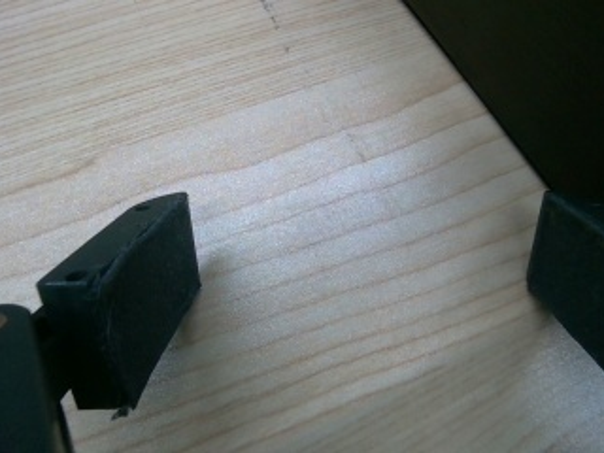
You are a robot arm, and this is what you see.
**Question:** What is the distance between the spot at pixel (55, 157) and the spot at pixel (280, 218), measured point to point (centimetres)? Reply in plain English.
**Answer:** As the crow flies, the spot at pixel (55, 157) to the spot at pixel (280, 218) is 6.7 centimetres.

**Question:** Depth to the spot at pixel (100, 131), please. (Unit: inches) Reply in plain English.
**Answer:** From the lens, the spot at pixel (100, 131) is about 4.9 inches away.

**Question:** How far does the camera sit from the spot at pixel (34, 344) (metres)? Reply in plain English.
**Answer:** In this image, the depth of the spot at pixel (34, 344) is roughly 0.056 metres.

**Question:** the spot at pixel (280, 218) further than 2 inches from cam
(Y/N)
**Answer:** Y

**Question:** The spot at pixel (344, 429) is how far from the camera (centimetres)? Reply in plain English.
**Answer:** The z-distance from the camera to the spot at pixel (344, 429) is 8.9 centimetres.

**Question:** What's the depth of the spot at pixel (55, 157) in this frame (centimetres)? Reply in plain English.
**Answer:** The spot at pixel (55, 157) is at a depth of 12.1 centimetres.

